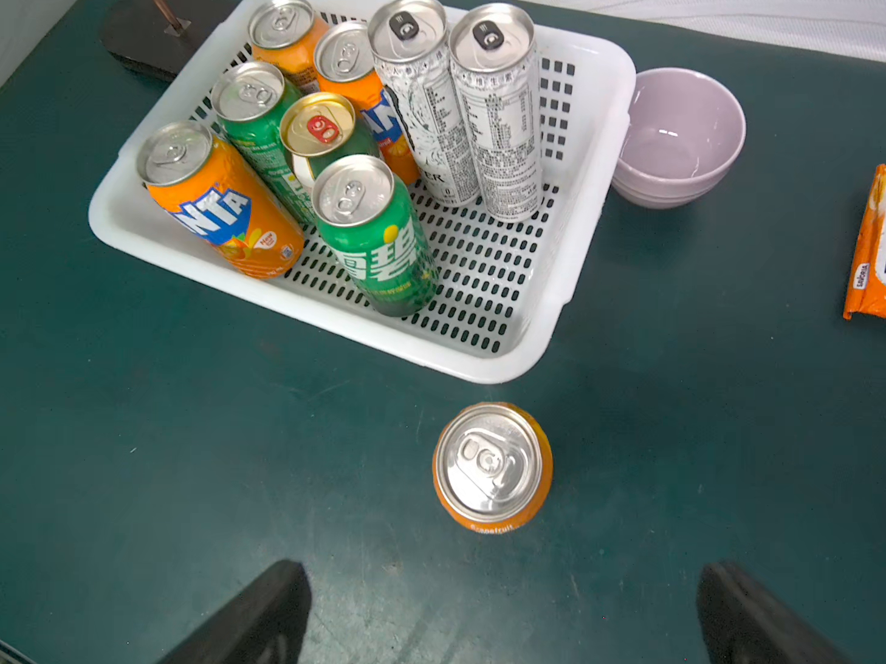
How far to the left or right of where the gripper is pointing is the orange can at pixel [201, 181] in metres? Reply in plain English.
Laterally, the orange can at pixel [201, 181] lies away from the gripper tips by 0.21 m left.
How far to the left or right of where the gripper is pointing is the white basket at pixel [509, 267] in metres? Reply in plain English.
Laterally, the white basket at pixel [509, 267] lies away from the gripper tips by 0.01 m right.
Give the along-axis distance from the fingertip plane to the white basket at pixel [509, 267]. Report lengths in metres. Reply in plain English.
Along the gripper's pointing direction, the white basket at pixel [509, 267] lies ahead of the fingertips by 0.31 m.
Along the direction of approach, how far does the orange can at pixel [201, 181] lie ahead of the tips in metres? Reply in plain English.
The approach-axis offset between the TCP and the orange can at pixel [201, 181] is 0.24 m.
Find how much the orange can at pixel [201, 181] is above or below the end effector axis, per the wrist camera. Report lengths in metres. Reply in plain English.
Measured in the wrist cam image, the orange can at pixel [201, 181]'s vertical distance from the end effector's aim line is 0.06 m up.
